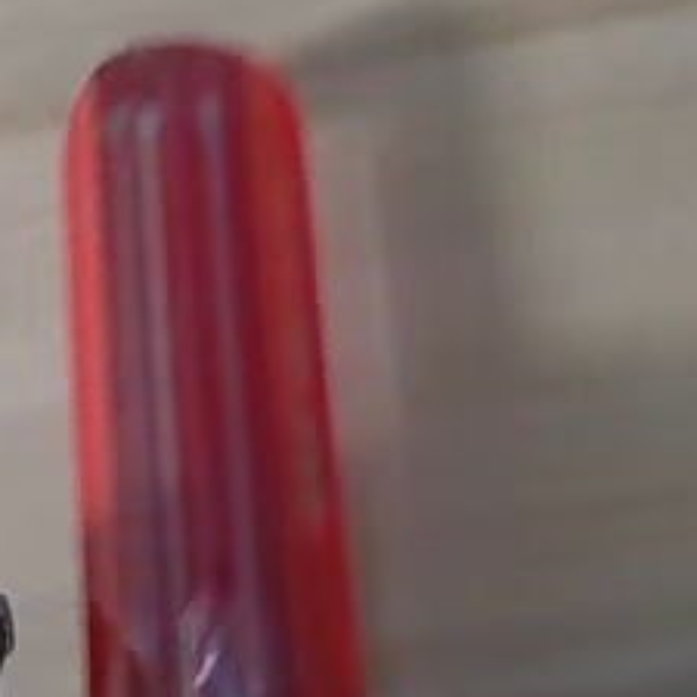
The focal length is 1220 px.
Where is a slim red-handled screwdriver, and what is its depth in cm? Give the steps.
Location: (209, 621)
Opposite edges: (82, 573), (354, 551)
Size in the image = √((354 - 82)² + (573 - 551)²) = 273 px
Real size ≈ 2.3 cm
Depth = focal length × real size / size in the image = 1220 × 2.3 / 273 = 10.3 cm
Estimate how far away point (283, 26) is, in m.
0.131
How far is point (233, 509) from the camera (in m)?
0.101
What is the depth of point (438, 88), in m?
0.127
